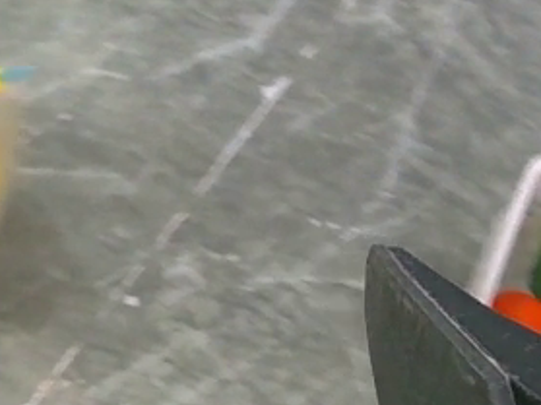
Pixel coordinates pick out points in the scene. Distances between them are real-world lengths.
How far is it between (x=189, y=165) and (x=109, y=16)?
0.120m

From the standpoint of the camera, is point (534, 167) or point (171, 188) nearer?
point (534, 167)

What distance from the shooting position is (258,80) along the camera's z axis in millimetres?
552

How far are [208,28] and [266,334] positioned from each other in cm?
20.7

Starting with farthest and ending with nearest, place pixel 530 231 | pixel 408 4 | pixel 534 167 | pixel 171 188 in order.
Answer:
pixel 408 4 > pixel 171 188 > pixel 530 231 > pixel 534 167

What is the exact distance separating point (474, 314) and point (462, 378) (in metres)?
0.015

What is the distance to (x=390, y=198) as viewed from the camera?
53.5 cm

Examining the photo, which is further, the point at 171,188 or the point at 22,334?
the point at 171,188

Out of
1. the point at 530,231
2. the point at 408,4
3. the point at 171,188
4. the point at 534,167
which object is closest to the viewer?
the point at 534,167

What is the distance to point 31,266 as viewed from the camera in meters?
0.505

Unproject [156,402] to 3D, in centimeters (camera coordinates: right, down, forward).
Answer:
(-6.7, 11.4, 48.8)

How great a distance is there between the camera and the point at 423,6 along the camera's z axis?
1.896 ft

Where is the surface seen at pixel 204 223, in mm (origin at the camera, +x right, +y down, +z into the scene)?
(-42, 13, 521)

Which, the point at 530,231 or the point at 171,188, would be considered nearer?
the point at 530,231

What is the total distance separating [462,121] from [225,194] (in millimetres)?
162

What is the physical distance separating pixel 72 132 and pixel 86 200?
1.85 inches

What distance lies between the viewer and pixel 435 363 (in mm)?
104

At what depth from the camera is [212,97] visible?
546 millimetres

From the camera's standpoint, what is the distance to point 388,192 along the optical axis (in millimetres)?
536

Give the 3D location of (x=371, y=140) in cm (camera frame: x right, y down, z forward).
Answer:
(6.4, -4.1, 54.5)

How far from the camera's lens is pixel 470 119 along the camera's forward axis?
555 millimetres

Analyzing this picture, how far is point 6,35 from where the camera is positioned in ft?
1.801

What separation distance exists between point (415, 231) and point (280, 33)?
0.159 m
